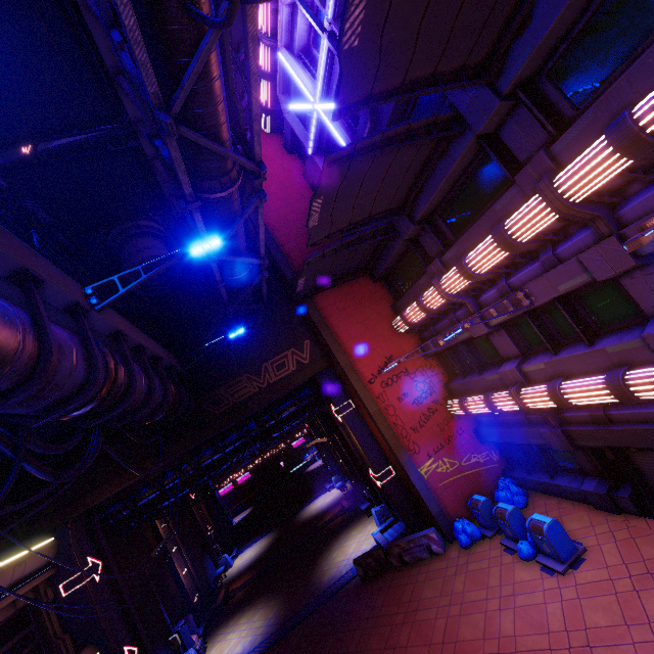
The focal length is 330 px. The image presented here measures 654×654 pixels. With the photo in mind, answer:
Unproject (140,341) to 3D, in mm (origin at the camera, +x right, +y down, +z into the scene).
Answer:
(-5676, 451, 9953)

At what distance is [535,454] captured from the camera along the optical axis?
1295 cm

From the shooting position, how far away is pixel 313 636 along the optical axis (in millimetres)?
13461

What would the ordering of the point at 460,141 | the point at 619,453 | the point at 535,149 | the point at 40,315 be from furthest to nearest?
the point at 619,453 > the point at 460,141 > the point at 535,149 > the point at 40,315

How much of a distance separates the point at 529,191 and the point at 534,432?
878 cm

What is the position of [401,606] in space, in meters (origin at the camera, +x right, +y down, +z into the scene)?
(2.76, 10.40, 12.16)

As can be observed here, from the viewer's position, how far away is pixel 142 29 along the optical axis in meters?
5.30

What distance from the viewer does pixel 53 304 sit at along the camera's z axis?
6430mm

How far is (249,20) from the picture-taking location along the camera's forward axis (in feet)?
18.2

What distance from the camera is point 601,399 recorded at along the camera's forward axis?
28.2ft

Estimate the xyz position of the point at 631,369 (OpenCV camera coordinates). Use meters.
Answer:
(7.41, 1.03, 7.97)

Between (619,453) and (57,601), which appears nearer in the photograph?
(619,453)

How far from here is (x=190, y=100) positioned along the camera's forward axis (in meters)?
6.36

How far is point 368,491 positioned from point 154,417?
13.3 metres

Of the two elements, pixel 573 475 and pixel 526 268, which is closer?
pixel 526 268

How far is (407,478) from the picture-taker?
51.0 ft

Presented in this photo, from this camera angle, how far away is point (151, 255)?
1502 centimetres

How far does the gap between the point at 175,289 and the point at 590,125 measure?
1774cm

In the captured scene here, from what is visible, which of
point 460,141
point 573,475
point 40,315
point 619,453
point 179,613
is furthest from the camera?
point 179,613

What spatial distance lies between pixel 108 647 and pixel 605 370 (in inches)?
791

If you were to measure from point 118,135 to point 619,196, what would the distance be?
47.0 feet

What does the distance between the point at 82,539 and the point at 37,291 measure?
1510cm

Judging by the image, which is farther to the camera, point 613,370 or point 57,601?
point 57,601
